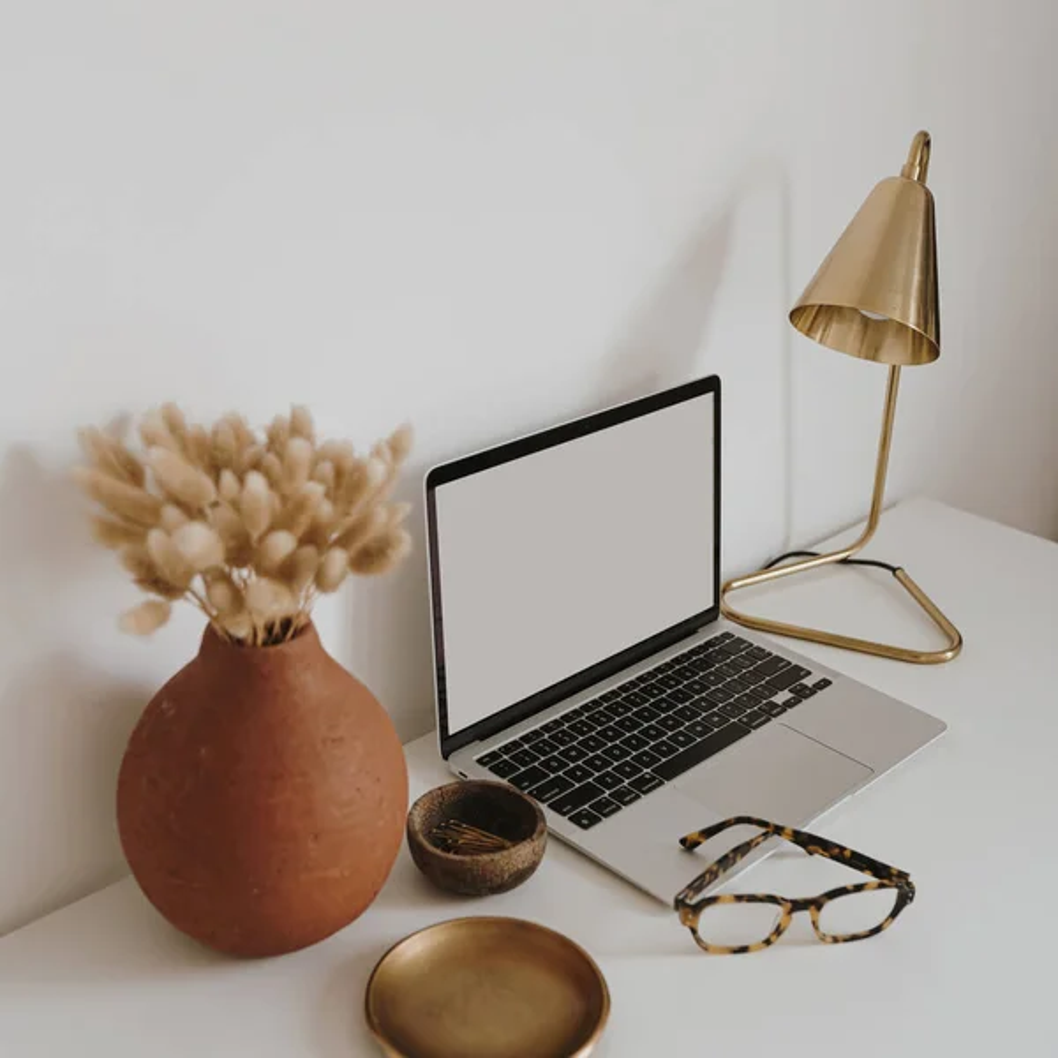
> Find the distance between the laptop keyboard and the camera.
about 1.48 m
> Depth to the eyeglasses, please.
about 1.30 m
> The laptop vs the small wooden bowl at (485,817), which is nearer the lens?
the small wooden bowl
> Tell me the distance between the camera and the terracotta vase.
about 1.19 m
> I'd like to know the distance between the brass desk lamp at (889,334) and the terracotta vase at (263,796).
about 0.73 m
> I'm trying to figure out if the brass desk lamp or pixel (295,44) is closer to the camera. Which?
pixel (295,44)
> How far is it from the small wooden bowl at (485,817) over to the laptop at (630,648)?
about 0.25 m
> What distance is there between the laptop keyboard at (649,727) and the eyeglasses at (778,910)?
about 0.22 m
